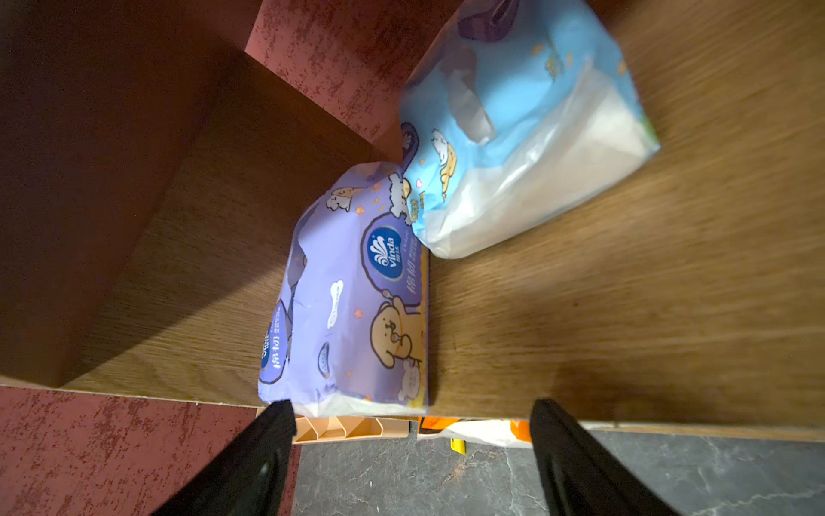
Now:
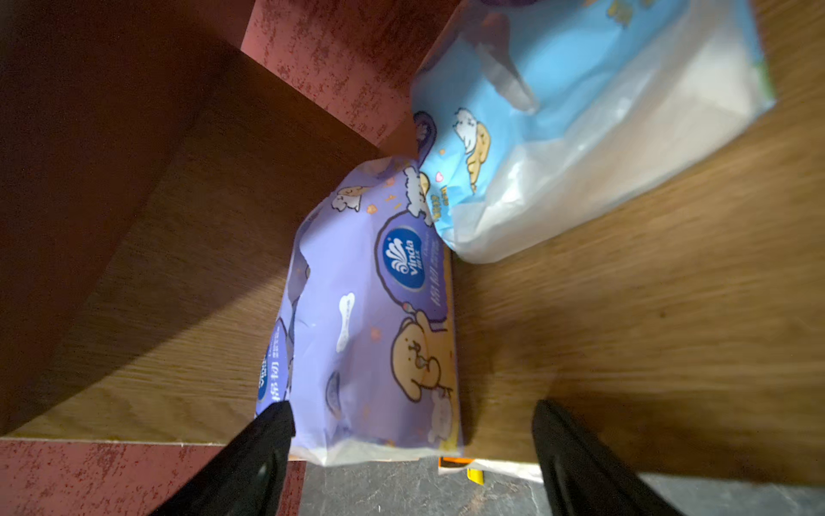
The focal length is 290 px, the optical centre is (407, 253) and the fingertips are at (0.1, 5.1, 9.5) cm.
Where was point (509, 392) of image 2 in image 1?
[466, 364]
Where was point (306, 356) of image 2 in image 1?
[302, 331]
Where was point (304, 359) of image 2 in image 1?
[300, 334]
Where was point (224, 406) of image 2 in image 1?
[232, 373]
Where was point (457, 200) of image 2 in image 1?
[430, 206]
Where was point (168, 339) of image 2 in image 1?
[185, 315]
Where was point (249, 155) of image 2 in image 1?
[253, 154]
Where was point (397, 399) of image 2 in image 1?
[374, 366]
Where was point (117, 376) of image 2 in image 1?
[144, 344]
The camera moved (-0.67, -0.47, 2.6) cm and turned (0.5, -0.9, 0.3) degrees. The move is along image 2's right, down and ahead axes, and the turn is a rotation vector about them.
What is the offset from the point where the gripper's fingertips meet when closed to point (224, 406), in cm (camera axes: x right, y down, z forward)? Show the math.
Same point in image 1: (232, 373)
Lens distortion: small
Without the rotation = (232, 373) rotated by (-0.5, 0.9, -0.3) degrees = (238, 376)
Shift in y = 376 - 406 = -30 px
Pixels from centre = 376 - 253 = 123 px
Depth = (focal length * move down - pixels from centre * move ahead) / shift = (290 * (-0.47) - 123 * 2.6) / (-30) = (-136.3 - 319.8) / (-30) = -456.1 / (-30) = 15.2 cm
Right of the camera ≈ -9.6 cm
Down from the camera ≈ 7.5 cm
Offset = (right, down, depth) - fingertips = (-9.6, 7.5, 15.2) - (0.1, 5.1, 9.5) = (-9.7, 2.4, 5.7) cm
Between the fingers? no
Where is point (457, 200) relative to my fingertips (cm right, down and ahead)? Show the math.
Same point in image 1: (430, 206)
Lens distortion: small
Without the rotation = (430, 206) rotated by (-0.5, 0.9, -0.3) degrees = (434, 208)
Shift in x = 434 - 457 = -23 px
Pixels from centre = 434 - 407 = 27 px
Depth = (focal length * move right - pixels from centre * move ahead) / shift = (290 * (-0.67) - 27 * 2.6) / (-23) = (-194.3 - 70.2) / (-23) = -264.5 / (-23) = 11.5 cm
Right of the camera = (x - centre x) * depth / focal length = (457 - 407) * 11.5 / 290 = 2.0 cm
Down from the camera = (y - centre y) * depth / focal length = (200 - 253) * 11.5 / 290 = -2.1 cm
Offset = (right, down, depth) - fingertips = (2.0, -2.1, 11.5) - (0.1, 5.1, 9.5) = (1.9, -7.2, 2.0) cm
Between the fingers? no
